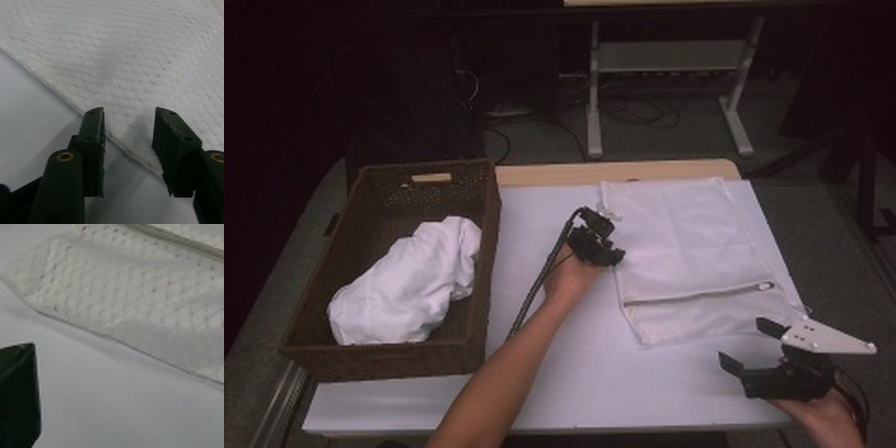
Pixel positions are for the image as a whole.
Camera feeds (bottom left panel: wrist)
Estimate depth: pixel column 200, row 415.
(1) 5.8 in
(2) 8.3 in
1
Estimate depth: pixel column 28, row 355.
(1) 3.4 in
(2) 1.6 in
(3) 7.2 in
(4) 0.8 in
1
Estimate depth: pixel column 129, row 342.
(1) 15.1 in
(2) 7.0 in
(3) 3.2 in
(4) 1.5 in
2
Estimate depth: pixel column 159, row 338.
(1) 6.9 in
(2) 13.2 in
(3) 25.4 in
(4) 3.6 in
1
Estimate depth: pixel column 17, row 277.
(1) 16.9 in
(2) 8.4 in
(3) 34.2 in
2
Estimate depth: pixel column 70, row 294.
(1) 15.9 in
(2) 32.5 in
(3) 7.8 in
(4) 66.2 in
3
